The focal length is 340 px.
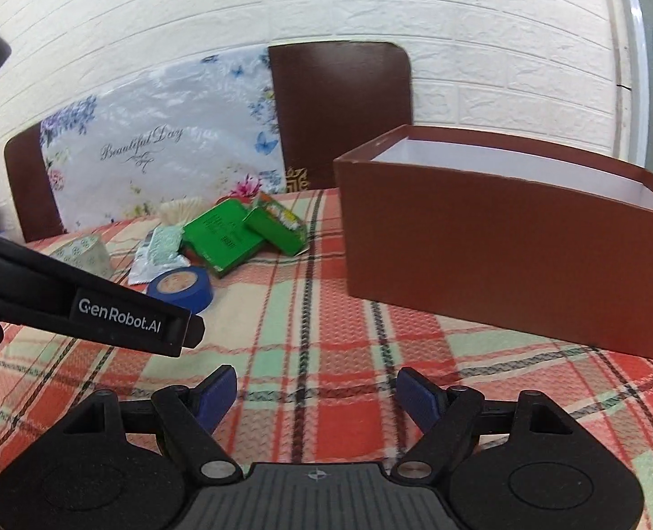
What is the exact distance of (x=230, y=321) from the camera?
22.5 cm

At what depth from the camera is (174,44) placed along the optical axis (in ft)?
1.36

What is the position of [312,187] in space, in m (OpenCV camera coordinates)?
(-0.021, -0.121, 0.510)

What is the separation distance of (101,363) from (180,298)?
0.256ft

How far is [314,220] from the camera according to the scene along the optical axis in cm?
38.1

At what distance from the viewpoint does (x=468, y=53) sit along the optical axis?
428 millimetres

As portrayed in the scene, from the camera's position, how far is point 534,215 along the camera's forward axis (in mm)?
159

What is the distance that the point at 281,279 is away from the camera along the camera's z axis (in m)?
0.27

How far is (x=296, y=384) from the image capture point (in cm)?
16.9

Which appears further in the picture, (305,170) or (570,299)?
(305,170)

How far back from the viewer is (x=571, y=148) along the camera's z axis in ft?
0.84

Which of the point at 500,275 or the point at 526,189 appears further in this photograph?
the point at 500,275

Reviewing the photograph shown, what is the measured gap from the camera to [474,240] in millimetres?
182

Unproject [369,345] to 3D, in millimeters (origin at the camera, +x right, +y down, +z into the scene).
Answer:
(26, 48, 194)

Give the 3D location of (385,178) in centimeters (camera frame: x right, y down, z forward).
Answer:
(3.4, -5.0, 18.6)

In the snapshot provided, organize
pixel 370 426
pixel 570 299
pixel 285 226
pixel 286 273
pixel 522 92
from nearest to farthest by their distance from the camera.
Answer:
1. pixel 370 426
2. pixel 570 299
3. pixel 286 273
4. pixel 285 226
5. pixel 522 92

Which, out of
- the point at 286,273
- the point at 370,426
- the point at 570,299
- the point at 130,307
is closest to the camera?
the point at 130,307

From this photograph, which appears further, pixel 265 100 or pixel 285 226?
pixel 265 100

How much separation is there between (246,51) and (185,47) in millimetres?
108

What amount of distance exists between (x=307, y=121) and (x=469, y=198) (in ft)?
1.18

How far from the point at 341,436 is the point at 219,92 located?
48.7 centimetres

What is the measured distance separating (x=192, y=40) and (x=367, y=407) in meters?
0.56

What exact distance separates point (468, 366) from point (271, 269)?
0.18 metres
